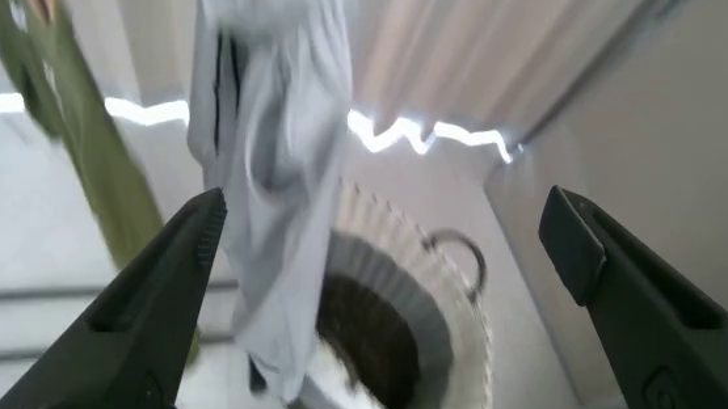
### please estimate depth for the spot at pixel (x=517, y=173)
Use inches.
Depth: 60.5 in.

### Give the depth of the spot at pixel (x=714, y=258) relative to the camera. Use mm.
Maybe 954 mm.

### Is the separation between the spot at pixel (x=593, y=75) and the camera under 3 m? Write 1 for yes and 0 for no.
1

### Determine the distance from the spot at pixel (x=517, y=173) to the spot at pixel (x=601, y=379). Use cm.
roughly 71.4 cm

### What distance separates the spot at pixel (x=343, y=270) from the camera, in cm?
About 104.2 cm.

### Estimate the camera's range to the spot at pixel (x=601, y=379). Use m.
Close to 1.179 m.

